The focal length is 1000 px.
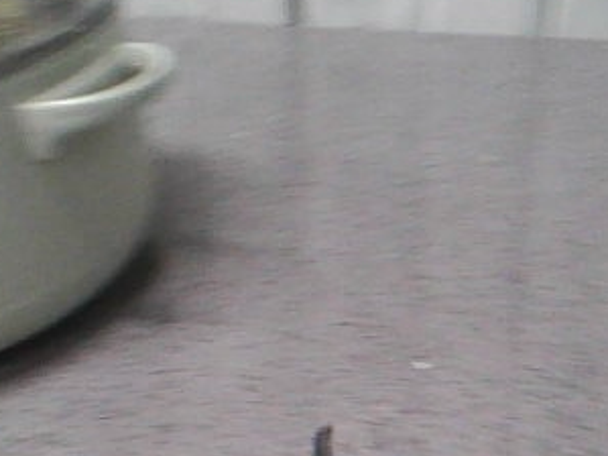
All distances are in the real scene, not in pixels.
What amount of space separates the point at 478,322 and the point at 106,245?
6.85 inches

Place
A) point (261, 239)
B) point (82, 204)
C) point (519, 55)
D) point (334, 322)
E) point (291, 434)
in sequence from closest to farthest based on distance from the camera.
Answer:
point (291, 434), point (82, 204), point (334, 322), point (261, 239), point (519, 55)

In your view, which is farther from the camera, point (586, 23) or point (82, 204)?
point (586, 23)

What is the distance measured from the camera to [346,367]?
0.43m

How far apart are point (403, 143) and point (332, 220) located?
10.4cm

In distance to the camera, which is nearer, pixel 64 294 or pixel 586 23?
pixel 64 294

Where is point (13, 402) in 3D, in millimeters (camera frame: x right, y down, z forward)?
(-125, 75, 426)

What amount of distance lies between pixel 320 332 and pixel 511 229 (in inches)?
5.23

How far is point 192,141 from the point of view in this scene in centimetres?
64.3

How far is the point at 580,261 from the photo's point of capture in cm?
49.9

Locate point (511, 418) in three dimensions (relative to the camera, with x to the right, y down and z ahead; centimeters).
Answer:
(8.3, 7.6, 40.1)

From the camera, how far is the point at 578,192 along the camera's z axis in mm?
558

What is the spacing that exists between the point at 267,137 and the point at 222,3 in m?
0.23

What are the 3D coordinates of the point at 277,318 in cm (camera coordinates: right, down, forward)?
(-1.2, 4.3, 47.0)

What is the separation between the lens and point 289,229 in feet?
1.78

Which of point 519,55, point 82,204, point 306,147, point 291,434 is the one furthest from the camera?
point 519,55

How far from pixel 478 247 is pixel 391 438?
0.496ft

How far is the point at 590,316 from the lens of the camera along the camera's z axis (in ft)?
1.50

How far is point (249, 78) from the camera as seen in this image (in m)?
0.73

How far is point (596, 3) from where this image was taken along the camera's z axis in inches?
29.09

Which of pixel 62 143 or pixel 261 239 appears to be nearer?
pixel 62 143

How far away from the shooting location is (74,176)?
0.42 metres

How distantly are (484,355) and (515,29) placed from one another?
39.6 centimetres
